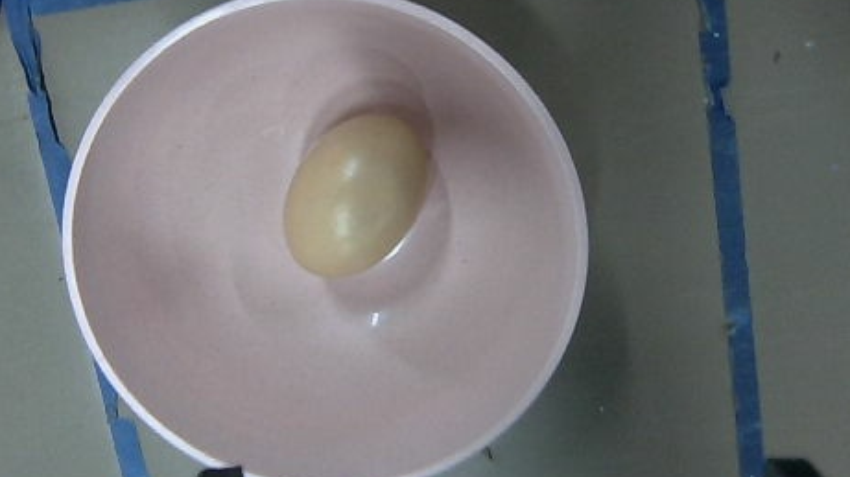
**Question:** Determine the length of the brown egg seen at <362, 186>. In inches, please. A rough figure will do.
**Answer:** 2 in

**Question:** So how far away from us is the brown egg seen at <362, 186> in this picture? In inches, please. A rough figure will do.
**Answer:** 11 in

